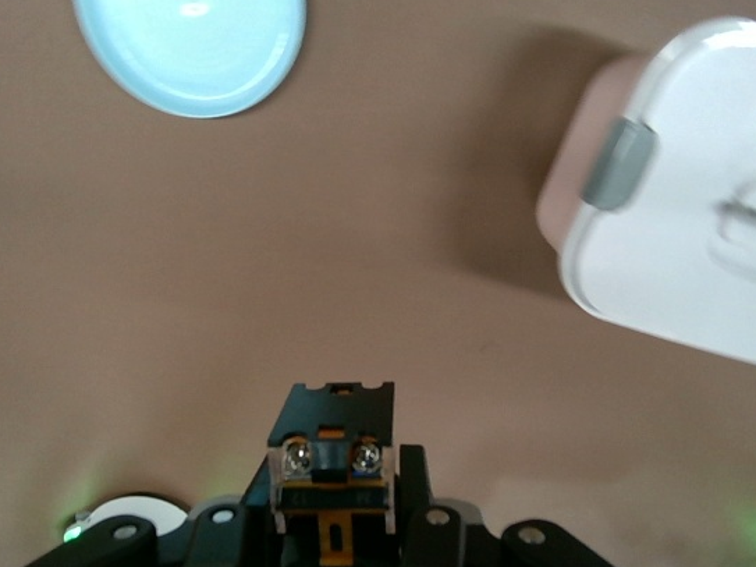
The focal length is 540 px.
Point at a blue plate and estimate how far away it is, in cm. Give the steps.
Location: (197, 28)
Edge pixels: (82, 33), (302, 33)
Size in the image = 302 - 82 = 220 px
Real size ≈ 18.4 cm
Distance = focal length · real size / size in the image = 540 · 18.4 / 220 = 45.2 cm
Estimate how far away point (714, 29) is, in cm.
37.3
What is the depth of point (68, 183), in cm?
51.7
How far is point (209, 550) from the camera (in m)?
0.103
